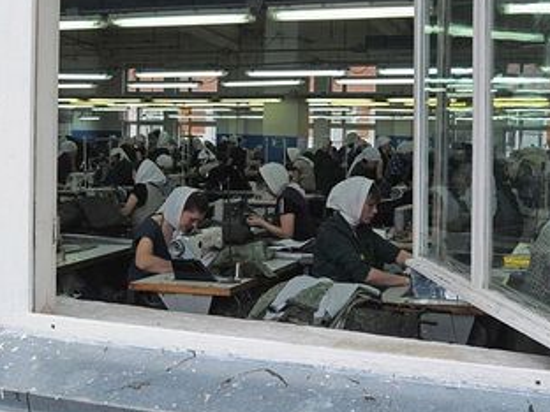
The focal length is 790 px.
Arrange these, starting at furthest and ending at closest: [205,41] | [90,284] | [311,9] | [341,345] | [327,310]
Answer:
[205,41] → [311,9] → [90,284] → [327,310] → [341,345]

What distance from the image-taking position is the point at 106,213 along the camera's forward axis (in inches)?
325

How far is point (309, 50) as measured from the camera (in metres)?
16.0

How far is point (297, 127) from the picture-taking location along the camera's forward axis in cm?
2298

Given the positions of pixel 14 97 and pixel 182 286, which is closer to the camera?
pixel 14 97

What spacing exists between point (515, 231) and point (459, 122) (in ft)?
1.95

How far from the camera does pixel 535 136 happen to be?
2.41 meters

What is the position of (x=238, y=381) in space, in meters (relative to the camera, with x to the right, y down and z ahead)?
(-0.08, 0.39, 1.80)

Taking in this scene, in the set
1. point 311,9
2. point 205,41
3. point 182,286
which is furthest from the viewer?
point 205,41

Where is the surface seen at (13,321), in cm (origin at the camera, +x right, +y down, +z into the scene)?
(-70, 31, 213)

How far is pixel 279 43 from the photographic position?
15889mm

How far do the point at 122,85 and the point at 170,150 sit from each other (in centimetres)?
233

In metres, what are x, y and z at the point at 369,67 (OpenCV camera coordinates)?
(1.85, -2.72, 15.24)

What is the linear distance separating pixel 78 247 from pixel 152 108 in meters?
17.7

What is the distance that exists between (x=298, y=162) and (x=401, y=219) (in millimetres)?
7362

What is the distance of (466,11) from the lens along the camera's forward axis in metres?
2.71

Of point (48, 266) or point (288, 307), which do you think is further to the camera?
point (288, 307)

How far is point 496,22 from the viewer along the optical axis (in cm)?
246

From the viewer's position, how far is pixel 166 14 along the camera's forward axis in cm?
1024

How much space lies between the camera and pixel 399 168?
42.5ft

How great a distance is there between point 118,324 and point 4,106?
0.65 metres

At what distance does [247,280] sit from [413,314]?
150cm

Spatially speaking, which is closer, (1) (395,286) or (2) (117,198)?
(1) (395,286)
